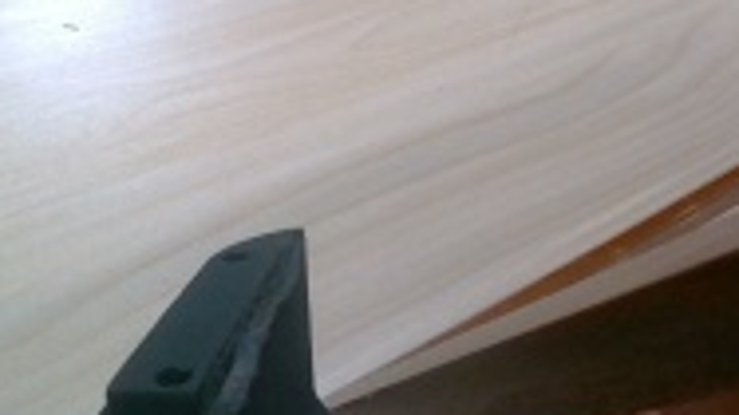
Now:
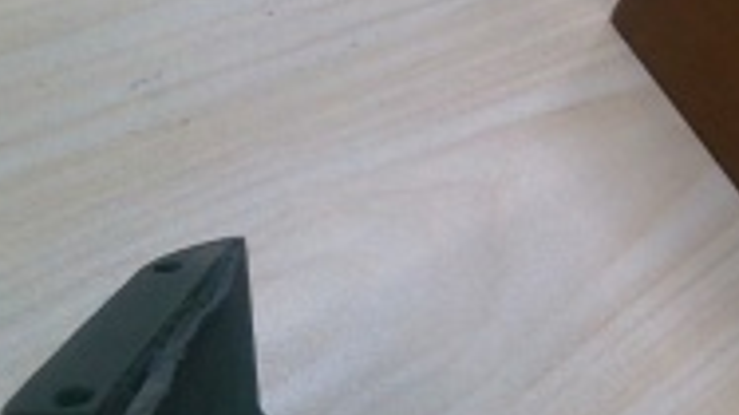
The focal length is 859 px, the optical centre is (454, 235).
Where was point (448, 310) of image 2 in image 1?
out of view
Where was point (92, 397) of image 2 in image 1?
on the gripper
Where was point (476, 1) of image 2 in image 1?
out of view
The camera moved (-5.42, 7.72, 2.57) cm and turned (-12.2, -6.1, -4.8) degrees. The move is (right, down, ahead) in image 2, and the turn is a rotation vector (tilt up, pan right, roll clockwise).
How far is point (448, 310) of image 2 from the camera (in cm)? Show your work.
Same point in image 1: out of view, so can't triangulate
Depth by eye ≈ 15.1 cm
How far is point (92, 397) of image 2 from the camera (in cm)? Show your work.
Same point in image 1: it moves with the camera, so can't triangulate
Depth by eye ≈ 6.4 cm
